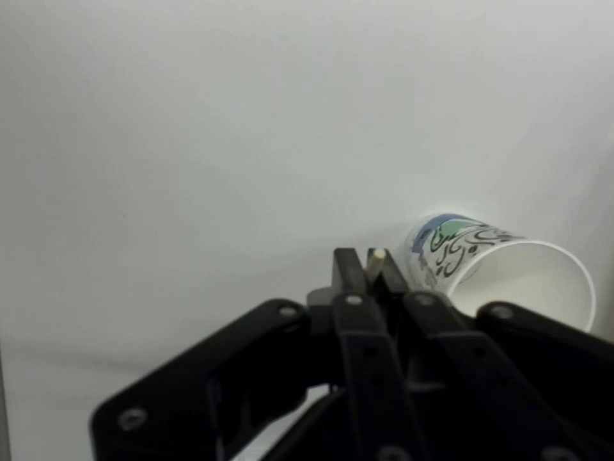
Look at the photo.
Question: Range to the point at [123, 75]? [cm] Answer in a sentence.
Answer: The point at [123, 75] sits about 31.7 cm away.

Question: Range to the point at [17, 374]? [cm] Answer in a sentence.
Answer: The point at [17, 374] sits about 37.4 cm away.

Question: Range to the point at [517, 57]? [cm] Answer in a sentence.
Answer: The point at [517, 57] sits about 33.9 cm away.

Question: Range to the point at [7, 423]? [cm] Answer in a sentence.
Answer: The point at [7, 423] sits about 38.6 cm away.

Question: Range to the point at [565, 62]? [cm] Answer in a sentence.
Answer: The point at [565, 62] sits about 34.3 cm away.

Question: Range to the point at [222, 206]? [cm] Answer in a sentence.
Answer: The point at [222, 206] sits about 35.0 cm away.

